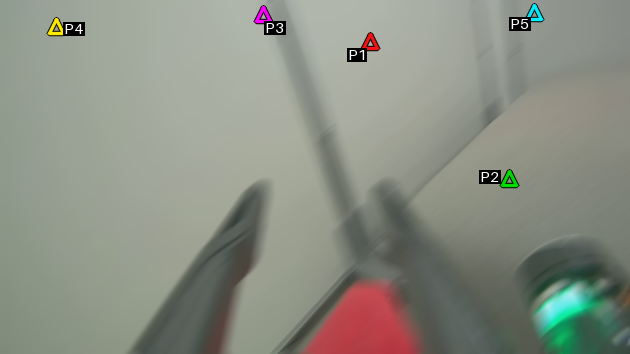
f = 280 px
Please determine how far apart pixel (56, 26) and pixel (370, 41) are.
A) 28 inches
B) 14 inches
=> A
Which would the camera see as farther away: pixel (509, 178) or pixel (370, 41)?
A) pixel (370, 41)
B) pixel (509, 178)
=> A
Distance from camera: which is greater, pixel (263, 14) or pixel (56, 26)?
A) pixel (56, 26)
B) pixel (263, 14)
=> B
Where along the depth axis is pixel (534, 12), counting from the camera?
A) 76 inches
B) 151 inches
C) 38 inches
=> C
